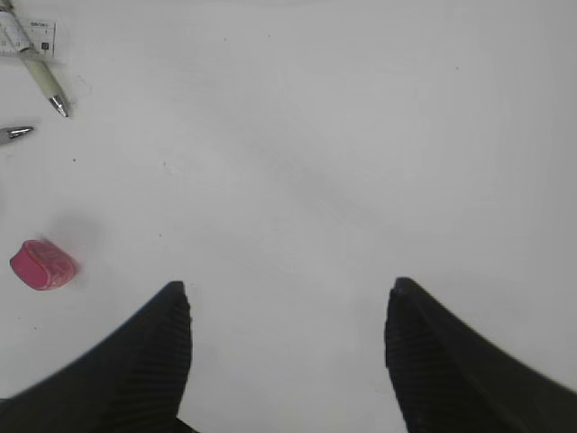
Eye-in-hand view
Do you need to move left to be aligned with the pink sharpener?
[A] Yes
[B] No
[A]
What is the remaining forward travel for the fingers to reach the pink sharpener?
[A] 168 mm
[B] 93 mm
[A]
